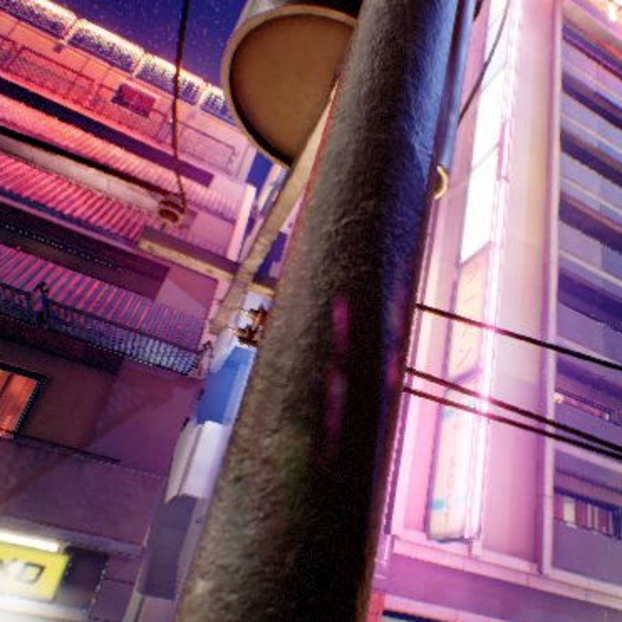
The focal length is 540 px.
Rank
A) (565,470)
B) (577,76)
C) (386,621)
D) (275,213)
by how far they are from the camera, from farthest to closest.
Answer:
(577,76)
(386,621)
(565,470)
(275,213)

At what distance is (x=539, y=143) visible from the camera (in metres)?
18.3

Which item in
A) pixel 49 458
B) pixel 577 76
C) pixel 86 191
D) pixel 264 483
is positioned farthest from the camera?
pixel 577 76

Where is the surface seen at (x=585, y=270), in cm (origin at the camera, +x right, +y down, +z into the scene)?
(874, -126, 1626)

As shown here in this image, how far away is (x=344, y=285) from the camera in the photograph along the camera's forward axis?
0.68 m

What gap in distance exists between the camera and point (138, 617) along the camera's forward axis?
44.4 feet

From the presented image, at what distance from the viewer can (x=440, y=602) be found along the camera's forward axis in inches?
415

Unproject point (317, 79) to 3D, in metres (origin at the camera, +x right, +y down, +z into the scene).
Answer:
(0.04, -0.88, 2.13)

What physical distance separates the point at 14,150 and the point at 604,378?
17784mm

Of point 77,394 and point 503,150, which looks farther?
point 503,150

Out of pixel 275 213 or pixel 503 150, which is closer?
pixel 275 213

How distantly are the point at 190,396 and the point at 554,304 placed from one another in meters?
10.6

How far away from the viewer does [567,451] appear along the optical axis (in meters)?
13.1

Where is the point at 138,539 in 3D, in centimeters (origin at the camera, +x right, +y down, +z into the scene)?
(-265, 358, 849)

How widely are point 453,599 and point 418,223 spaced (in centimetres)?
1203

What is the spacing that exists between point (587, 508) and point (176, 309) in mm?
12767

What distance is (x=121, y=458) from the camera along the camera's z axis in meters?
9.02

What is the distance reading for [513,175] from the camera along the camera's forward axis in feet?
56.0

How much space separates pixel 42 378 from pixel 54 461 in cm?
234

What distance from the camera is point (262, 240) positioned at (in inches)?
95.1

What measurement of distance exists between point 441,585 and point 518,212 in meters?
11.2

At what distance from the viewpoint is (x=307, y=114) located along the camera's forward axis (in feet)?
7.50
